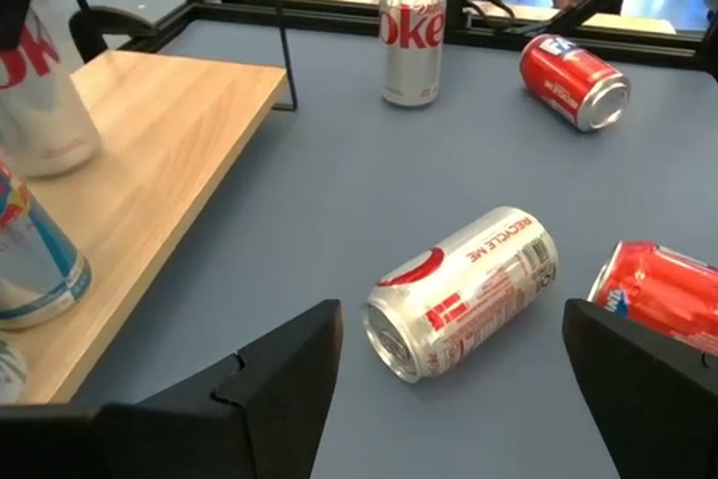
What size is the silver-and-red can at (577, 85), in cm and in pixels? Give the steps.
Actual size ≈ 12.6 cm
Opposite edges: (524, 50), (619, 114)
Apparent size = √((619 - 524)² + (114 - 50)²) = 115 px
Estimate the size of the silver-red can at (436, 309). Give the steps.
Actual size ≈ 12.7 cm
Opposite edges: (375, 349), (551, 237)
Apparent size = √((551 - 375)² + (349 - 237)²) = 209 px
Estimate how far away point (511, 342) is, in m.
0.281
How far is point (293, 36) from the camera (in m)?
0.596
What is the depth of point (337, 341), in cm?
9.9
